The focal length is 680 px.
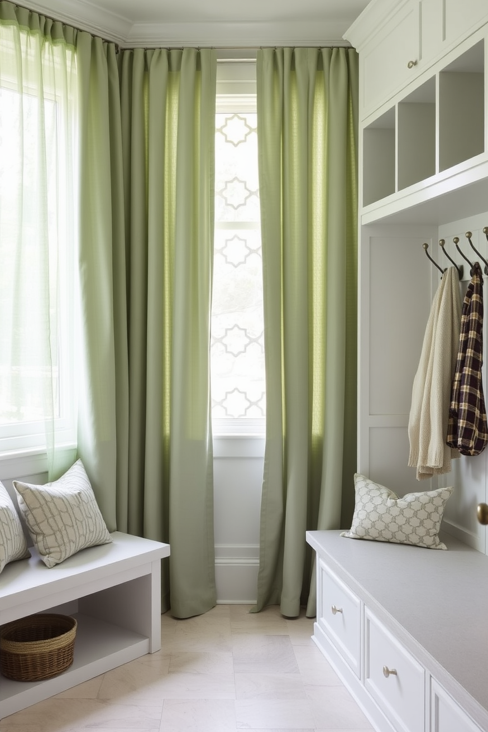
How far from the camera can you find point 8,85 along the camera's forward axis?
2.75 meters

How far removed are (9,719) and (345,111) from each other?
9.50 feet

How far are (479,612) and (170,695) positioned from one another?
1164mm

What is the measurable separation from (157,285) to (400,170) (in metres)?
1.23

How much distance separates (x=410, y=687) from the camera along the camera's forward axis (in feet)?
6.63

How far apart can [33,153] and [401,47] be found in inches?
61.1

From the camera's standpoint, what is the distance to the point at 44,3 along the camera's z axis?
9.34 ft

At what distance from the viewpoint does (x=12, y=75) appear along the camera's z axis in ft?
9.04

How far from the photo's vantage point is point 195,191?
10.7 feet

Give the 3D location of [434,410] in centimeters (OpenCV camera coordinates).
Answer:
(75, 17, 269)

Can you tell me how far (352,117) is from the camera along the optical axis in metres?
3.28

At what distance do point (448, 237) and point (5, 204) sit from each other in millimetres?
1879

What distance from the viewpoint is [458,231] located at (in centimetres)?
284

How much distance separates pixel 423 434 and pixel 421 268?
793 millimetres

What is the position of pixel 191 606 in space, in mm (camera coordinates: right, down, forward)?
(-251, 1141, 3233)

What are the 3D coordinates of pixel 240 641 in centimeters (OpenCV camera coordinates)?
(-2, 120, 297)

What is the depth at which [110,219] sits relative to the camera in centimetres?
311

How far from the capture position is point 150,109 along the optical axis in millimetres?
3207
